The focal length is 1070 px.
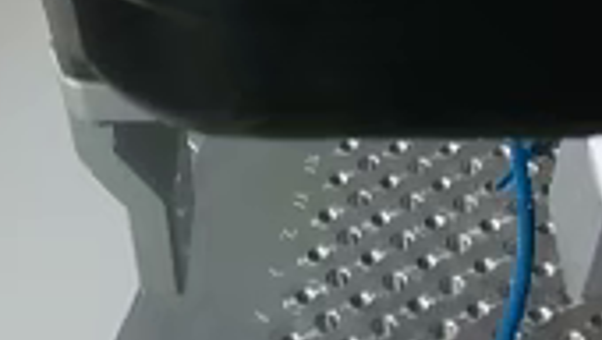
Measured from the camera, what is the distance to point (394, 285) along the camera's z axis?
1.244 ft

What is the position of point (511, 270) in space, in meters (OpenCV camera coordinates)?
(0.072, 0.035, 0.369)

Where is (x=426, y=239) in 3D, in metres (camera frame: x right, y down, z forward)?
(0.045, 0.025, 0.388)

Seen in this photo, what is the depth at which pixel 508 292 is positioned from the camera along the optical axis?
368 millimetres

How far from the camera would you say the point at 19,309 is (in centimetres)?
137.5

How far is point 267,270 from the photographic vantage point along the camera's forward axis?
0.388 m

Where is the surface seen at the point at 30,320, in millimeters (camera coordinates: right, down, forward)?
(-344, 191, 1360)

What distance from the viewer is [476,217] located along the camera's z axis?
0.392 meters

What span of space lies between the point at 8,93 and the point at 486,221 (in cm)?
143.0

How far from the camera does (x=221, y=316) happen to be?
0.375m

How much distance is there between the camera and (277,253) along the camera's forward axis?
0.394 m

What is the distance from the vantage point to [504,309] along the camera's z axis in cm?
35.9

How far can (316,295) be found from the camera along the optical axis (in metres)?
0.378
